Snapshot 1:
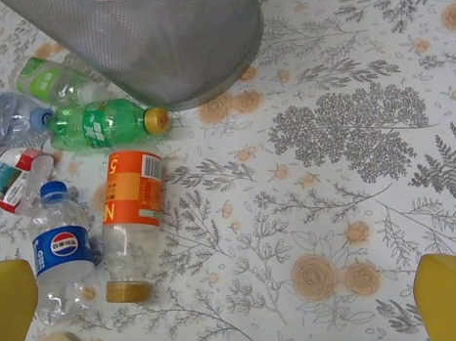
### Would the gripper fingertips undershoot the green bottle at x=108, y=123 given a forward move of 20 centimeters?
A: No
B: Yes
B

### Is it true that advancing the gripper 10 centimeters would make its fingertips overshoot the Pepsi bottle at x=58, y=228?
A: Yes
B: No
B

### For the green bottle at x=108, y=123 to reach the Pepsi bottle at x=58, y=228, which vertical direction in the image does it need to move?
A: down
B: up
A

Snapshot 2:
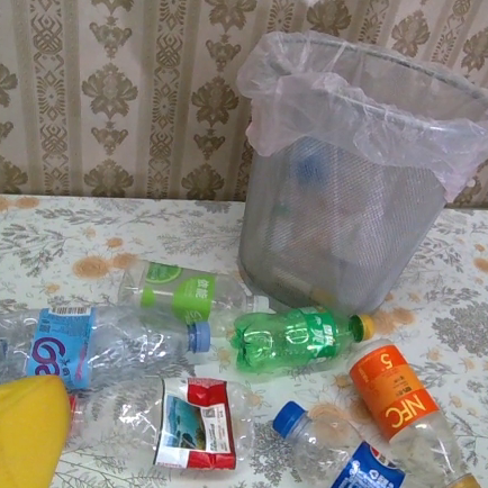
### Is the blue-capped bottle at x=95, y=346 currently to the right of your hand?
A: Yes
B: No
B

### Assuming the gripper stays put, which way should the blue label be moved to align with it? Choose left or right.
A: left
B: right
B

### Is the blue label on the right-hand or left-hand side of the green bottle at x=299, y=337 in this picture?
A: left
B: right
A

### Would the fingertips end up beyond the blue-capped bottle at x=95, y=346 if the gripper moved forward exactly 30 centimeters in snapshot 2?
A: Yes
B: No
A

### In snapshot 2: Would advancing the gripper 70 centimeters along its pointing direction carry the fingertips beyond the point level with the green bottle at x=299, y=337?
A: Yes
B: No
A

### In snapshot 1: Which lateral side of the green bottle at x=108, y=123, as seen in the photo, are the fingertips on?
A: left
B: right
B

